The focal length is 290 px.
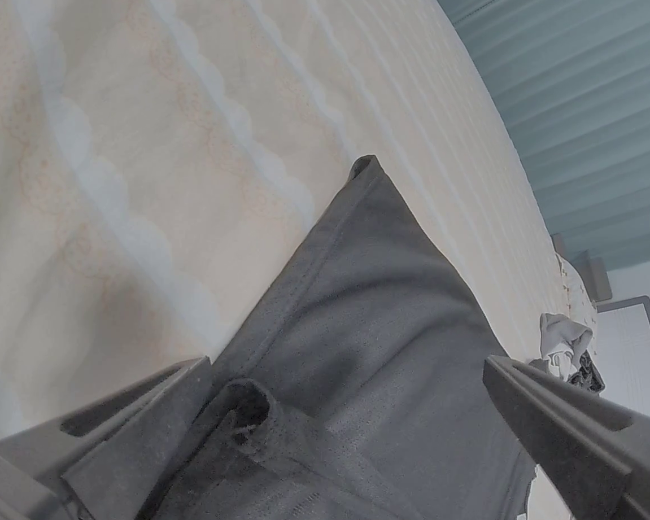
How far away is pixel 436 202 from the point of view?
29.5cm

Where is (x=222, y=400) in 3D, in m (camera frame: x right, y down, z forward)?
(-0.038, 0.053, 0.103)

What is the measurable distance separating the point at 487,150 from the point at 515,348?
42.4 centimetres

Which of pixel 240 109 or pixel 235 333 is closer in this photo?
pixel 235 333

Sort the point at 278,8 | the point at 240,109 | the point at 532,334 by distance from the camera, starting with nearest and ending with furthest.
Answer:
1. the point at 240,109
2. the point at 278,8
3. the point at 532,334

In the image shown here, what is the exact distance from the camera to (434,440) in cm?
19.5

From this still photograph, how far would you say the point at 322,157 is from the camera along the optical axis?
184mm

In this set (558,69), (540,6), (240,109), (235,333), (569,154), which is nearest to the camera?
(235,333)

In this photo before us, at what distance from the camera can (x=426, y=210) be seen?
0.898ft

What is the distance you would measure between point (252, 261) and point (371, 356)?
8.7 cm

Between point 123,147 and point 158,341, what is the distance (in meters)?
0.08

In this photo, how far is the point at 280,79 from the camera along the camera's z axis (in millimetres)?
170

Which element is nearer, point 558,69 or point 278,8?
point 278,8

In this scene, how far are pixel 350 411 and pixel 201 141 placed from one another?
0.15 m

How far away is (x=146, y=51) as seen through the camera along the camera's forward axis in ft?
0.36

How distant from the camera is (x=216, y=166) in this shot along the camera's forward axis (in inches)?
5.16

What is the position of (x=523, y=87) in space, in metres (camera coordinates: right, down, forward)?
(0.985, -0.831, 1.105)

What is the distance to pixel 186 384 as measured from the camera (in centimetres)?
8.7

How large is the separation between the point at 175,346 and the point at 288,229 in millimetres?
79

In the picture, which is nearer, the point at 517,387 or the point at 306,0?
the point at 517,387

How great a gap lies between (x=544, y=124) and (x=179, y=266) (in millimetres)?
1716

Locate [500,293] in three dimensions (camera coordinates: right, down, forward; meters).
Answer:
(0.260, 0.056, 0.396)

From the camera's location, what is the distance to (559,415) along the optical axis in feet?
0.18
